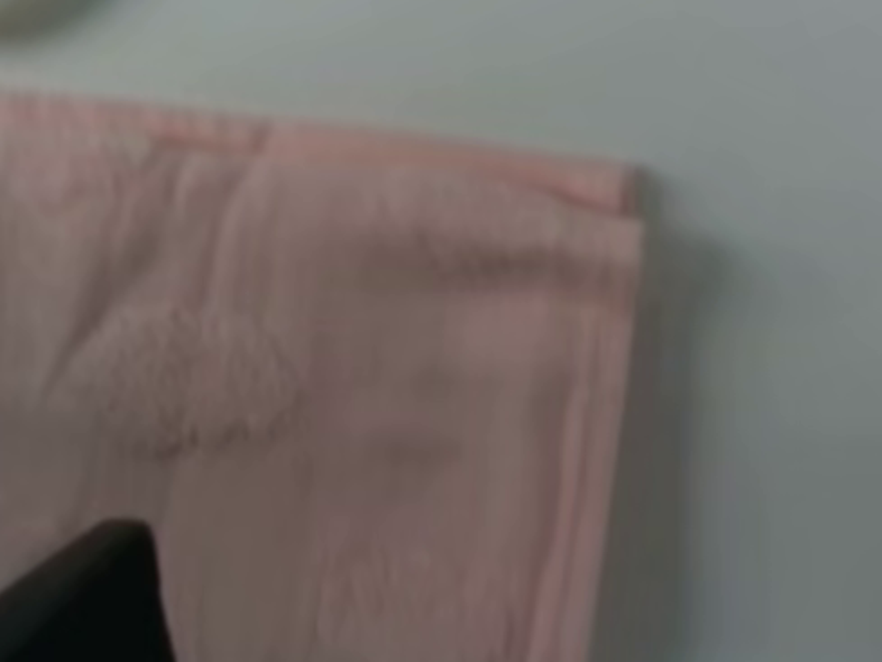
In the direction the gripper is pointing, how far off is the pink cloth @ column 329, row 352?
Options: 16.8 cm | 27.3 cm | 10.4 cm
10.4 cm
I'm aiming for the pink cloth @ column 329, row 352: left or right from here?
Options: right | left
left
